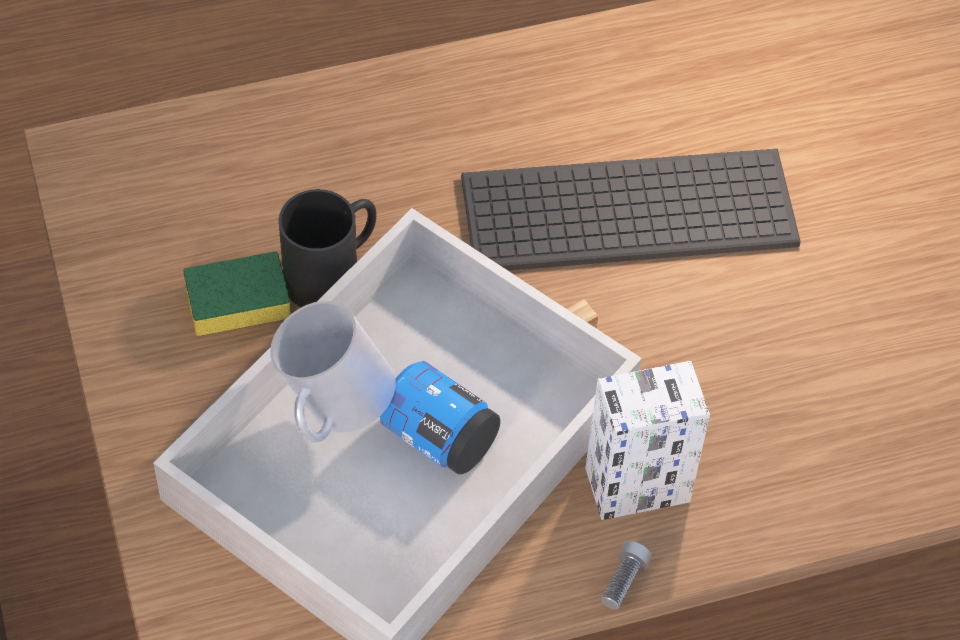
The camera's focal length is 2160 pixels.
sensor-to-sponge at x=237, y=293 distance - 7.4 ft
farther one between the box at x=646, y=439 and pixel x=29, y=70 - pixel x=29, y=70
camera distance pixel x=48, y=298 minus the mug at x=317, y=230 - 2.9 ft
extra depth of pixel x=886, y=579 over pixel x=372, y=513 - 2.7 ft
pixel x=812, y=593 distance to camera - 9.7 ft
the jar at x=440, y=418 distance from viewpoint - 7.0 ft
